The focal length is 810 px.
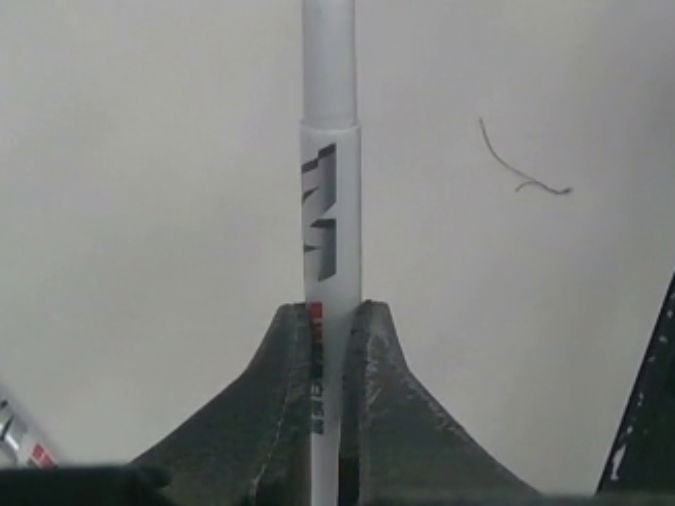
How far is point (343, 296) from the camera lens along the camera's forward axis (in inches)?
5.39

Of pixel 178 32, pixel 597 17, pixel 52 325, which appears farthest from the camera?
pixel 597 17

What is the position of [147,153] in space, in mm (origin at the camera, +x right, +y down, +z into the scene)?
(-69, -36, 293)

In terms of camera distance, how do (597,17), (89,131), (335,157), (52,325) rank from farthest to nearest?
1. (597,17)
2. (89,131)
3. (52,325)
4. (335,157)

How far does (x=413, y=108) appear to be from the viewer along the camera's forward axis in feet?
1.160

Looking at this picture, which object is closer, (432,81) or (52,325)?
(52,325)

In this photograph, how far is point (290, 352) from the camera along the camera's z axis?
117mm

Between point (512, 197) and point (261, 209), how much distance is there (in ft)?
0.403

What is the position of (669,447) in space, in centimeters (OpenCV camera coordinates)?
(14.7, 8.6, 35.4)

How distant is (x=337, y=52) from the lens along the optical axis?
0.121 meters

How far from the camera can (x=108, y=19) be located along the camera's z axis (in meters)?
0.302

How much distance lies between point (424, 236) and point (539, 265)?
0.060 m

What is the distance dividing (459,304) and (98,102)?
0.161 metres

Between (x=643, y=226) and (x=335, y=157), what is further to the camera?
(x=643, y=226)

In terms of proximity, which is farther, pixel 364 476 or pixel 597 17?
pixel 597 17

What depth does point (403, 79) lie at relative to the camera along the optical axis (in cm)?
35.5

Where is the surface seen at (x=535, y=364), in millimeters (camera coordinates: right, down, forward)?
(84, 47, 340)

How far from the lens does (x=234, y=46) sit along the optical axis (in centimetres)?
32.2

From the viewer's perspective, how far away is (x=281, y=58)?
13.01 inches

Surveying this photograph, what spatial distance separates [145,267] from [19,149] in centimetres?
5.8

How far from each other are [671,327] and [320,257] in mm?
292

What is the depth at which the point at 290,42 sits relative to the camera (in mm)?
335

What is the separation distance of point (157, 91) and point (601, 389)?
0.737ft
